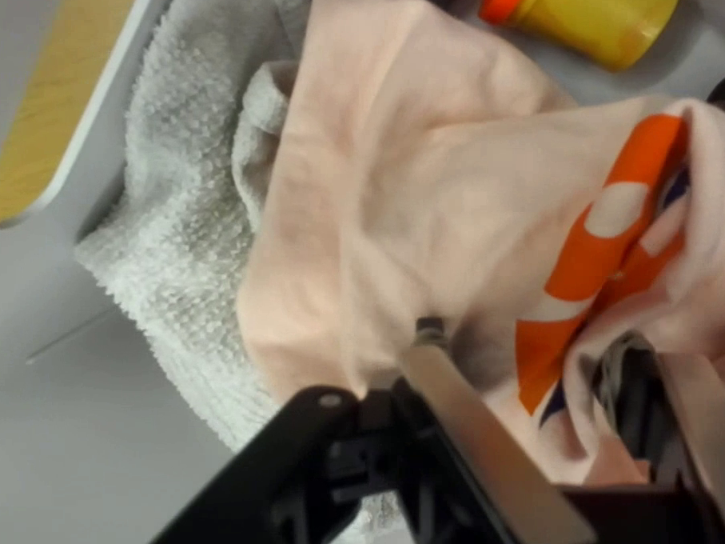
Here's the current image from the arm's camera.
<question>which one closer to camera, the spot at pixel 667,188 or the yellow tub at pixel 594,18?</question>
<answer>The spot at pixel 667,188.</answer>
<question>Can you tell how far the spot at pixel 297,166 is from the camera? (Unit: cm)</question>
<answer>17.9 centimeters.</answer>
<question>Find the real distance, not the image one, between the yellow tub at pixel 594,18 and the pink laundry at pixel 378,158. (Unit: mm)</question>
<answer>92 millimeters.</answer>
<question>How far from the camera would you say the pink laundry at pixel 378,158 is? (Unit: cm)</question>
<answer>17.2 centimeters.</answer>
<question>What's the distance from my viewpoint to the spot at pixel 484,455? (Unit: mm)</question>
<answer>88 millimeters.</answer>
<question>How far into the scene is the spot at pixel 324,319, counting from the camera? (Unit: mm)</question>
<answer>172 millimeters.</answer>
